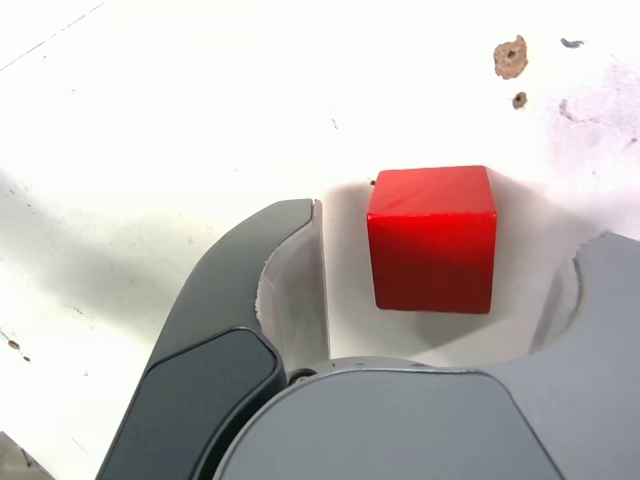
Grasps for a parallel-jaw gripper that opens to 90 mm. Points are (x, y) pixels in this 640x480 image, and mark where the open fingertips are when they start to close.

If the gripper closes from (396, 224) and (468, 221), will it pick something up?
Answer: No

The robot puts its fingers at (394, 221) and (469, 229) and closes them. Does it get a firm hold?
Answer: No

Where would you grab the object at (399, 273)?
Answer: [[353, 223], [519, 222]]

